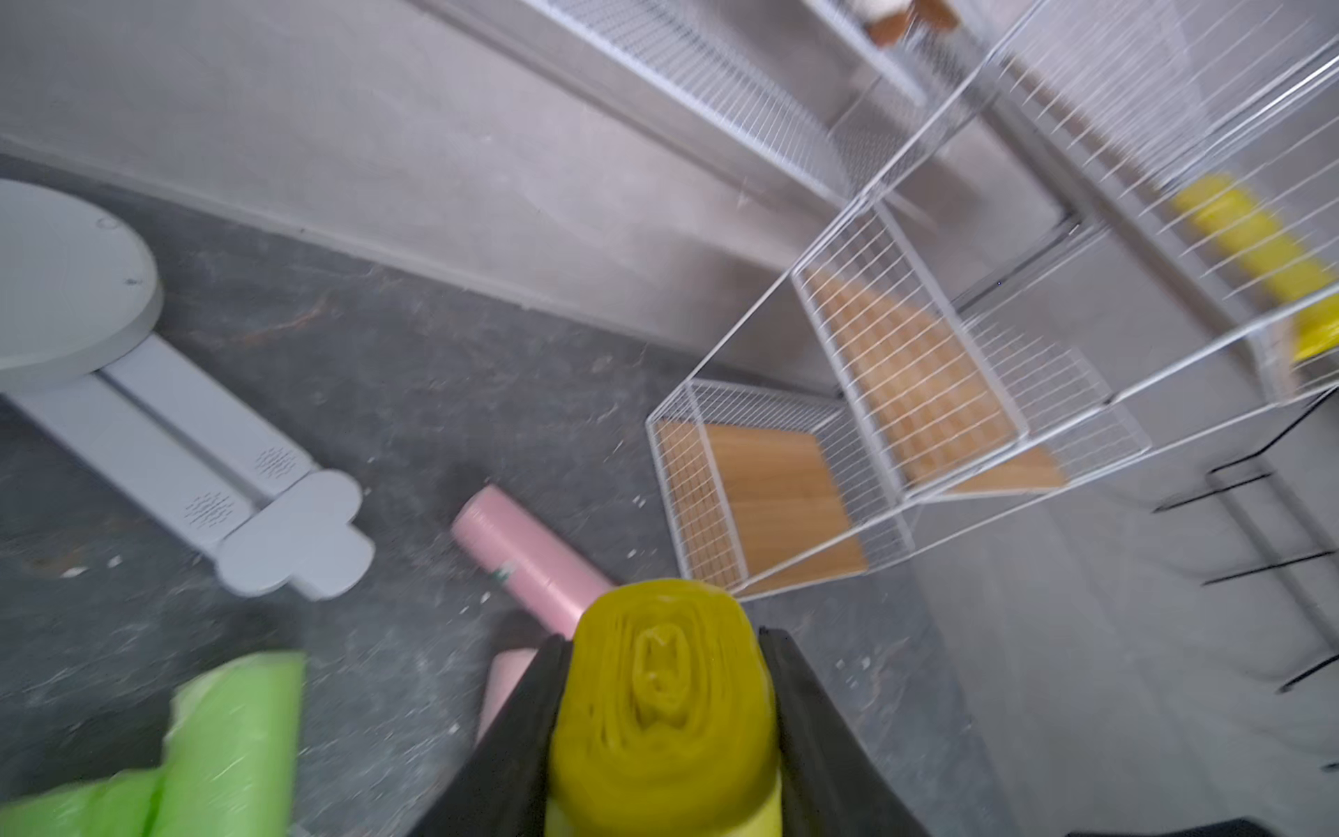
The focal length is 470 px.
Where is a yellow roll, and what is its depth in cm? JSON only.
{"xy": [662, 748], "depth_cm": 6.9}
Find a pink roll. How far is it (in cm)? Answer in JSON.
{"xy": [504, 538], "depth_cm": 33.9}
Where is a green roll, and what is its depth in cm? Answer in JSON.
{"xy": [230, 745], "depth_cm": 22.0}
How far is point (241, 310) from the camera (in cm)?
35.7
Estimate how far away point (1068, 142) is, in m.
0.247
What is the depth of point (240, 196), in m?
0.402
